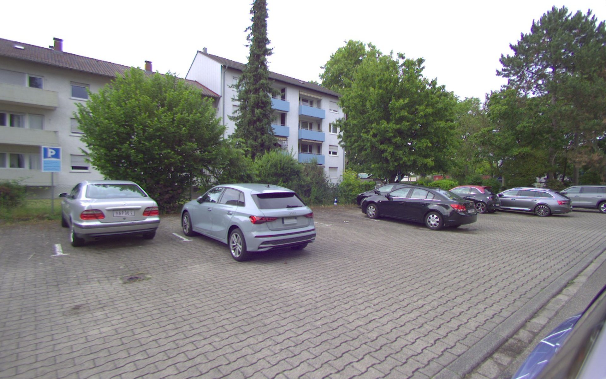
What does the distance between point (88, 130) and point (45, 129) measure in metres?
16.5

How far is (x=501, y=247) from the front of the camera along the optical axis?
761 cm

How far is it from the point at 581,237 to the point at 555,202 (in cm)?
924

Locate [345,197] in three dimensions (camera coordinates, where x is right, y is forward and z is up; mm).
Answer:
(2795, 18923, -672)

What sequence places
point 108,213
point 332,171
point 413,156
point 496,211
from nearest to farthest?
point 108,213
point 496,211
point 413,156
point 332,171

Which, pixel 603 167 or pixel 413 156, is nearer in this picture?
pixel 413 156

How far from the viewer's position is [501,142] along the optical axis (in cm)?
2749

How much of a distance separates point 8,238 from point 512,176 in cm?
3163

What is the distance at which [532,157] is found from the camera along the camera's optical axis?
25541 millimetres

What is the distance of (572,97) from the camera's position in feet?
77.8

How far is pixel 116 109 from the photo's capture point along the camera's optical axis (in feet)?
36.3

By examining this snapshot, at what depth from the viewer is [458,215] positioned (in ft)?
36.5

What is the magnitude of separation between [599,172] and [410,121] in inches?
724

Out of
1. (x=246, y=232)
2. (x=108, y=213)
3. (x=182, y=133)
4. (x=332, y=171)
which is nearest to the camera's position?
(x=246, y=232)

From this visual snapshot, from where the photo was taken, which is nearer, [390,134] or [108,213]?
[108,213]

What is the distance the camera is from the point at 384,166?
20.6m

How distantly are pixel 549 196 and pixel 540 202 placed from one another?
1.63 feet

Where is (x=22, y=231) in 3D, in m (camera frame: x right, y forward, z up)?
(-7.05, 7.98, -1.13)

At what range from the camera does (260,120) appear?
74.9 feet

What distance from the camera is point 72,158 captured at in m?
24.6

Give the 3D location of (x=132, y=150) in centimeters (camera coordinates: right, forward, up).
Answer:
(-570, 1074, 116)

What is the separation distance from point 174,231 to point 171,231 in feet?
0.47

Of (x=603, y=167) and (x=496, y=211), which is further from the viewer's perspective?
(x=603, y=167)
